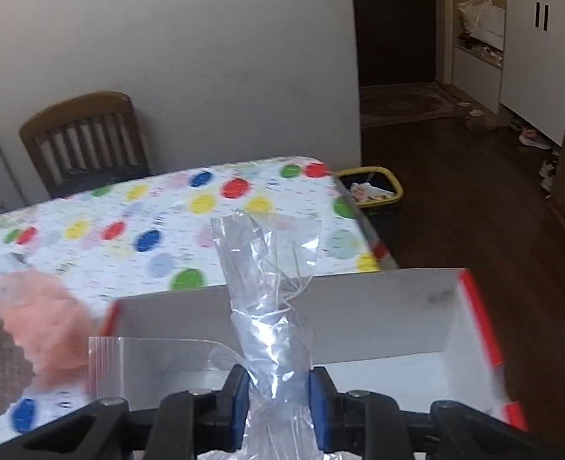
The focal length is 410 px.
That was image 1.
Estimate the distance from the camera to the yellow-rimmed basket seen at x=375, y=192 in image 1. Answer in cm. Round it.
139 cm
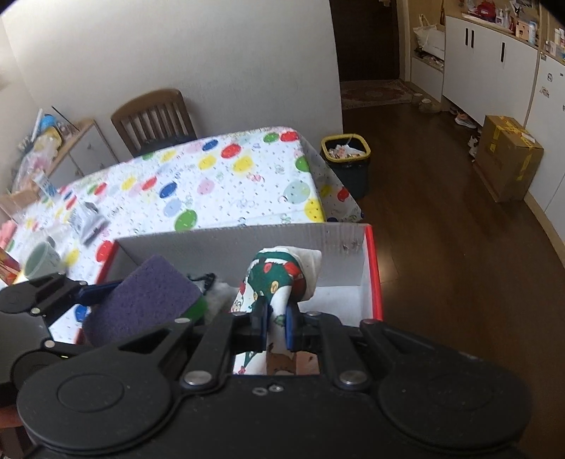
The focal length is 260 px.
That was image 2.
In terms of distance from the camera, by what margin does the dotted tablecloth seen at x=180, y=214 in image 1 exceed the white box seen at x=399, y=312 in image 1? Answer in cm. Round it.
26 cm
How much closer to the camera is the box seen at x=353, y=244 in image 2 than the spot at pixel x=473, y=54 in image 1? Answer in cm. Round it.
213 cm
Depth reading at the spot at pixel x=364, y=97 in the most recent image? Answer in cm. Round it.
210 cm
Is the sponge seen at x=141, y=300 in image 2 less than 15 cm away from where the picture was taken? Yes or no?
no
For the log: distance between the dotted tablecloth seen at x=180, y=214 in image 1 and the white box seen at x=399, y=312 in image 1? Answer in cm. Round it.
36 cm
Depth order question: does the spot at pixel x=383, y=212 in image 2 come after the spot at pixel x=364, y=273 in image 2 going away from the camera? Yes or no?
yes
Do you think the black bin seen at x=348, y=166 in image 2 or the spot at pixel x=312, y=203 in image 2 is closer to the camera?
the spot at pixel x=312, y=203 in image 2
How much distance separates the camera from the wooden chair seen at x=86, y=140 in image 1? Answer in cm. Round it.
124 cm
